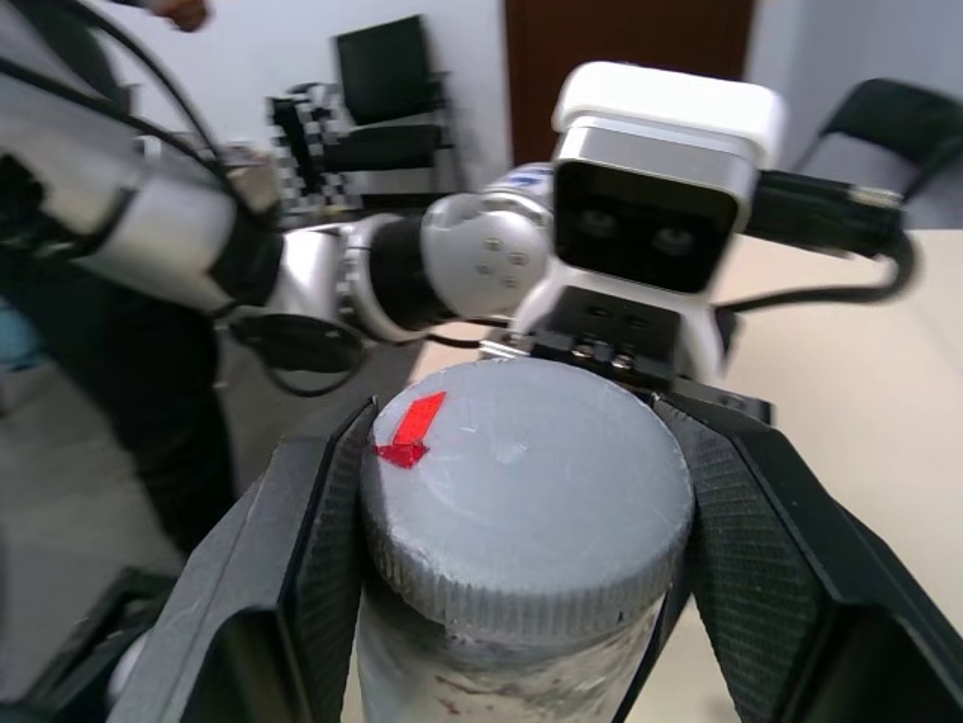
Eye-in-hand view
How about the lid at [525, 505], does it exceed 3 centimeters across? yes
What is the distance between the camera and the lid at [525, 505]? 7.7 centimeters
